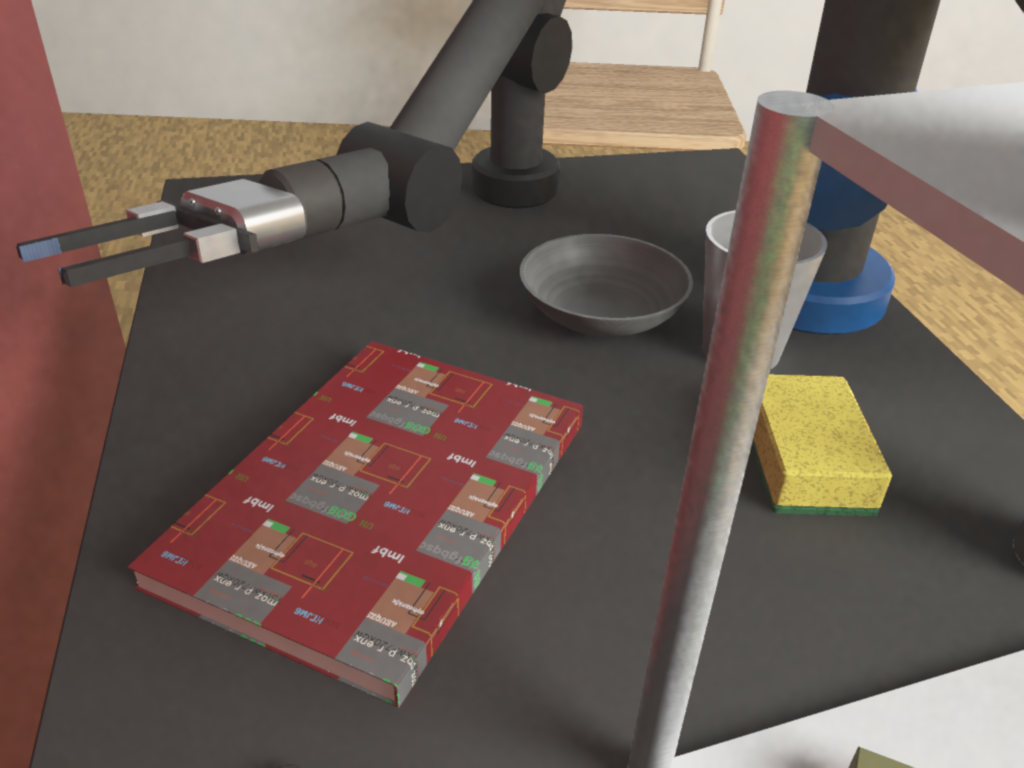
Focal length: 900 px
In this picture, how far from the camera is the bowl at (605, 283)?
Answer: 77.3 cm.
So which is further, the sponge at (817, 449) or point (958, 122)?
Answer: The sponge at (817, 449).
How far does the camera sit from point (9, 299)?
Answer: 68.8 cm.
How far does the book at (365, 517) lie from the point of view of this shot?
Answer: 52.3 cm.
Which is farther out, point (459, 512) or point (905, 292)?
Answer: Point (905, 292).
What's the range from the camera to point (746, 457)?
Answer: 29.4 cm.
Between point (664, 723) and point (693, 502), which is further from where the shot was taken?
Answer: Point (664, 723).
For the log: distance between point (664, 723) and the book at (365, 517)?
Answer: 21.8 cm.
